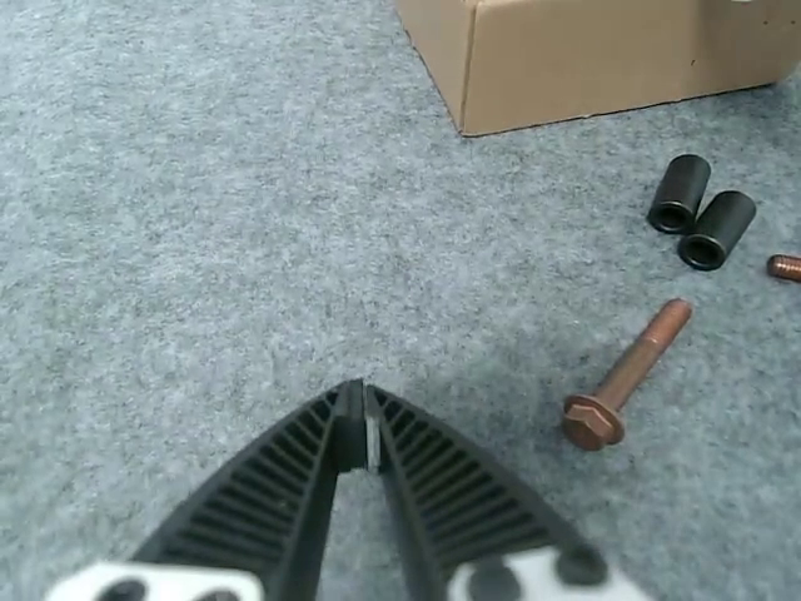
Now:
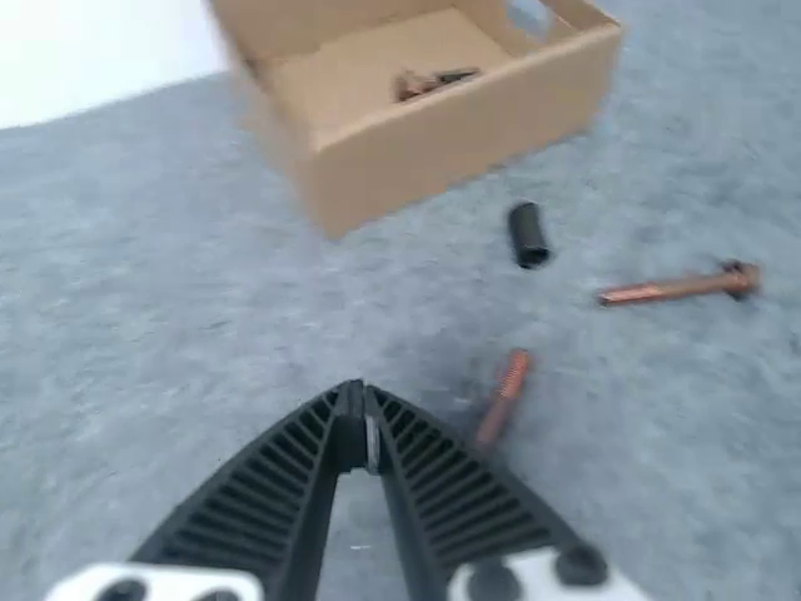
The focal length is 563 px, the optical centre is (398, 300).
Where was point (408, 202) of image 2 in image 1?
[561, 118]
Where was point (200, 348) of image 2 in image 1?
[302, 219]
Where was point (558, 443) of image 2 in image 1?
[710, 414]
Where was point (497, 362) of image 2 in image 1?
[645, 308]
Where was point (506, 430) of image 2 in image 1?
[646, 384]
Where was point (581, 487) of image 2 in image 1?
[733, 470]
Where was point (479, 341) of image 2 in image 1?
[626, 280]
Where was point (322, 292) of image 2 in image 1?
[446, 191]
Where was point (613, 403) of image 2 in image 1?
[783, 385]
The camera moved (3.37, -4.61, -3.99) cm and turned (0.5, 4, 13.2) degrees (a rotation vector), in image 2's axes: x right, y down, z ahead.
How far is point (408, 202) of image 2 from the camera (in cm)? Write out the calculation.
Match in image 1: (561, 118)
Lens distortion: small
Without the rotation = (561, 118) rotated by (-0.5, -4, -13.2) degrees = (475, 99)
Parallax in y = 99 - 202 = -103 px
Pixels from centre = 99 - 300 = -201 px
Depth = (focal length * move down - pixels from centre * move ahead) / parallax = (563 * (-4.61) - (-201) * (-3.99)) / (-103) = (-2595.43 - 801.99) / (-103) = -3397.42 / (-103) = 33.0 cm
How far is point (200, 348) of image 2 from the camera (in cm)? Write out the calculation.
Match in image 1: (302, 219)
Lens distortion: small
Without the rotation = (302, 219) rotated by (-0.5, -4, -13.2) degrees = (246, 252)
Parallax in y = 252 - 348 = -96 px
Pixels from centre = 252 - 300 = -48 px
Depth = (focal length * move down - pixels from centre * move ahead) / parallax = (563 * (-4.61) - (-48) * (-3.99)) / (-96) = (-2595.43 - 191.52) / (-96) = -2786.95 / (-96) = 29.0 cm
